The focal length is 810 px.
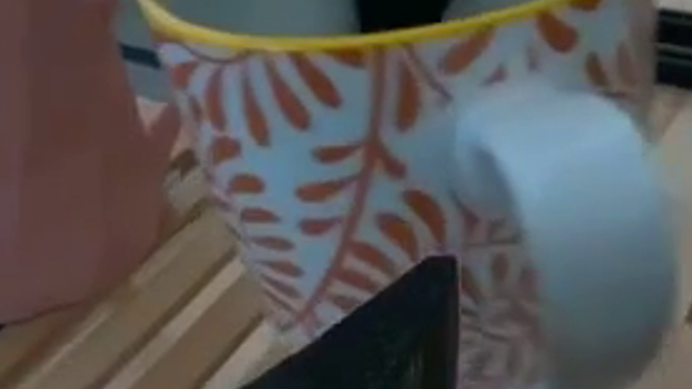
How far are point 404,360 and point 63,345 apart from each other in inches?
7.43

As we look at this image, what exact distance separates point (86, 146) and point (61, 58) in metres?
0.027

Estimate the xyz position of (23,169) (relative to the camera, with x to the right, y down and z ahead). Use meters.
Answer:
(-0.079, -0.007, 0.227)

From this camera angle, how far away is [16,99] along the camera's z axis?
0.217m

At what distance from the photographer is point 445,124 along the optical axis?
0.105 meters

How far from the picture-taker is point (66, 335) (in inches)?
9.85

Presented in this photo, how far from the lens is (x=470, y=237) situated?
114 mm

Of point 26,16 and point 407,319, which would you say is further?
point 26,16

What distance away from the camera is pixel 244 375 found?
0.219 metres

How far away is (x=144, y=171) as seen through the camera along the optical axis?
26.0 cm

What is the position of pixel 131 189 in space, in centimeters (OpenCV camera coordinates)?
(-6.0, -0.2, 25.7)

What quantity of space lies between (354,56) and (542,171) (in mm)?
29

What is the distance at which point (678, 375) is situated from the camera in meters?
0.183

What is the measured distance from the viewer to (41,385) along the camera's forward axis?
23.6cm

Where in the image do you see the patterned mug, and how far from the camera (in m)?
(409,154), 0.109 m

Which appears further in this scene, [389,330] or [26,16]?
[26,16]
